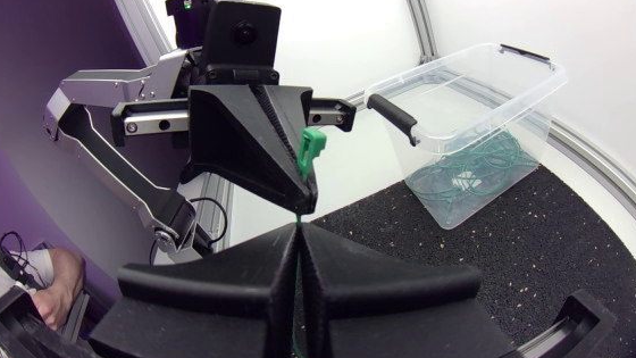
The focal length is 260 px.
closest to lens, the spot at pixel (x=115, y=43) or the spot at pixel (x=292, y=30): the spot at pixel (x=292, y=30)
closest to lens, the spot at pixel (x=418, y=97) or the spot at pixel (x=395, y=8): the spot at pixel (x=418, y=97)
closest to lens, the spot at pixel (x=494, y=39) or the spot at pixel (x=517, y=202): the spot at pixel (x=517, y=202)
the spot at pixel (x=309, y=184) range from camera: 0.094 m
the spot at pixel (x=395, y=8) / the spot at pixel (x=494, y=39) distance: 0.322 m
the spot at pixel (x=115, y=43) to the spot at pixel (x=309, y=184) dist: 1.702 m
